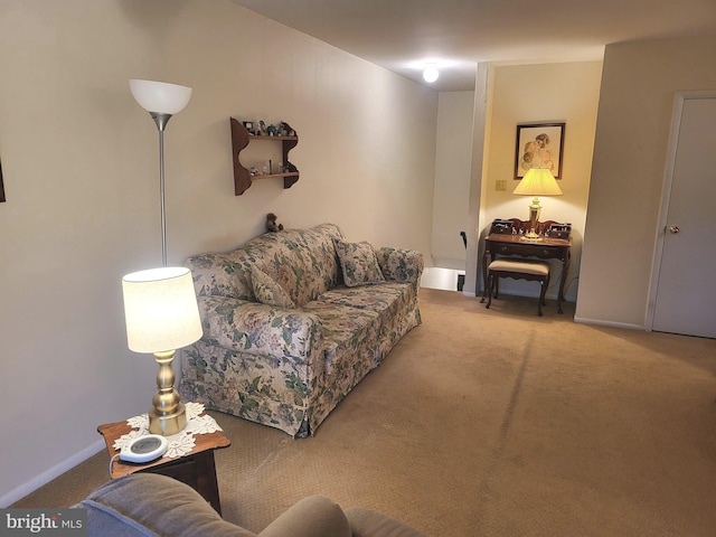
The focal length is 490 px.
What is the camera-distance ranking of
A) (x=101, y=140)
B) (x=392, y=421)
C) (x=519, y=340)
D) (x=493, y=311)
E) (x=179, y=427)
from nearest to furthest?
(x=179, y=427) → (x=101, y=140) → (x=392, y=421) → (x=519, y=340) → (x=493, y=311)

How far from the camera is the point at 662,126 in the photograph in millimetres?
3979

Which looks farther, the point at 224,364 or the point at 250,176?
the point at 250,176

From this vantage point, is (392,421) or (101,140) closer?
(101,140)

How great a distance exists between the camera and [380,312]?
11.3 feet

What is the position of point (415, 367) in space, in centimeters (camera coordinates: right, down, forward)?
(41, 71, 354)

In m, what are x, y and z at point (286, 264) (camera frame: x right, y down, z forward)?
(-0.49, -0.03, 3.41)

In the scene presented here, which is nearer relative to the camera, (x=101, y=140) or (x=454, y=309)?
(x=101, y=140)

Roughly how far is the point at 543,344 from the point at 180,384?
279 centimetres

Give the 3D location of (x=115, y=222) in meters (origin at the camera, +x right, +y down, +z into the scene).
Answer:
(-1.20, -0.23, 2.45)

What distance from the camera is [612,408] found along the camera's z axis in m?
3.00

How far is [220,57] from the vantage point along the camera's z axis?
9.89ft

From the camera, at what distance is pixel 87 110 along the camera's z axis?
227 cm

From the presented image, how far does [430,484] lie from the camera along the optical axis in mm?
2283

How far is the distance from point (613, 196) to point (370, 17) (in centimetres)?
255

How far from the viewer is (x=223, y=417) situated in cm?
282

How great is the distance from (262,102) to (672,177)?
331 centimetres

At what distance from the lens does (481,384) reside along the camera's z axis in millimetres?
3295

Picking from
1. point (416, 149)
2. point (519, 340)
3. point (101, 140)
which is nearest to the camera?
point (101, 140)

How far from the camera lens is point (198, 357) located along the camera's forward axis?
9.25ft

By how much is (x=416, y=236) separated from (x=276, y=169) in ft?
10.7

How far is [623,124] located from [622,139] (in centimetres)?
12

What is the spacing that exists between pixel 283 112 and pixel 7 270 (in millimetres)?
2192
